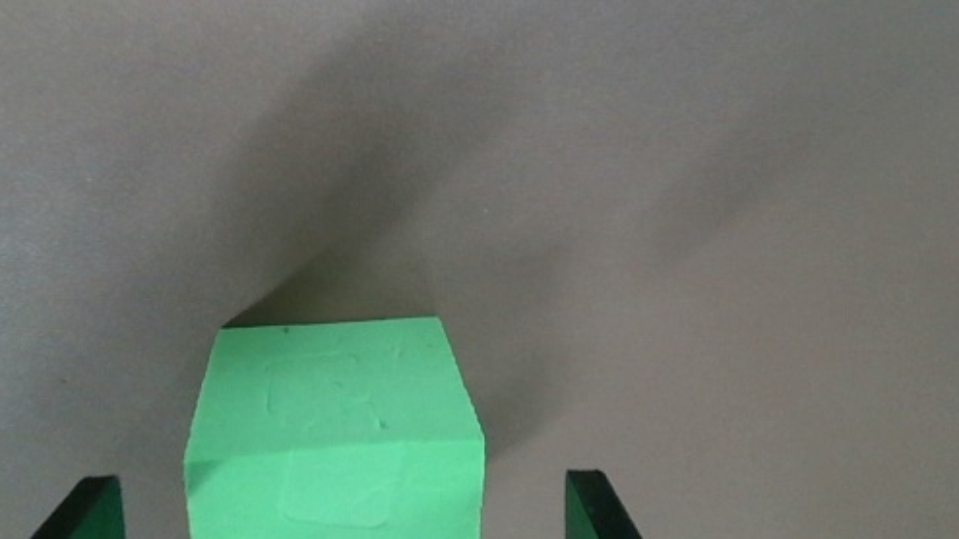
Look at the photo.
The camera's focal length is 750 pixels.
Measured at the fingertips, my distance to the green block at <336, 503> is 15mm.
